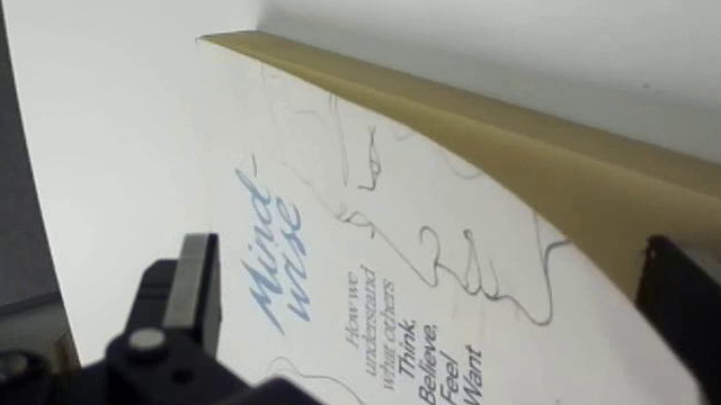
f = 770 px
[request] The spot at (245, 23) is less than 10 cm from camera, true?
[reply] no
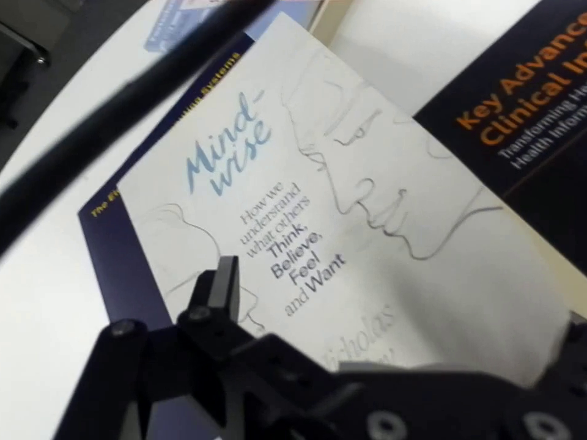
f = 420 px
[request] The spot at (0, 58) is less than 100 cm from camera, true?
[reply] no
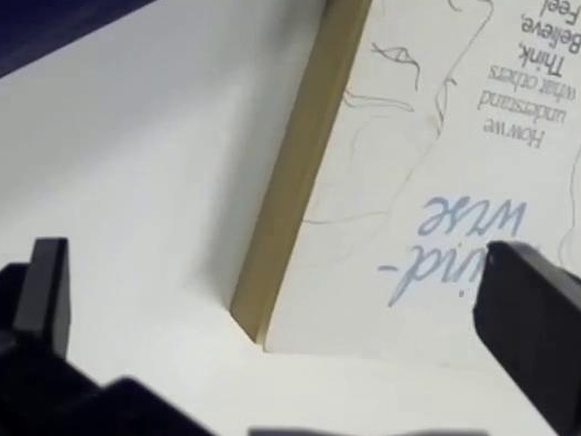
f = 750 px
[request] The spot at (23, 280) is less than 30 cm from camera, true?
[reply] yes
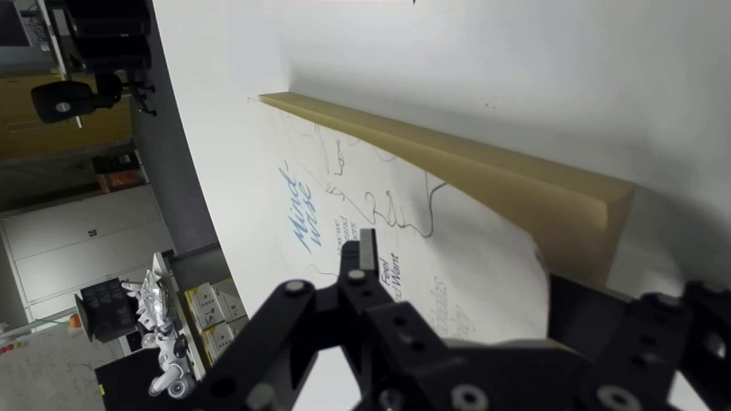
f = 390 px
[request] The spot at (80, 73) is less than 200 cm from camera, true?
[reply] no
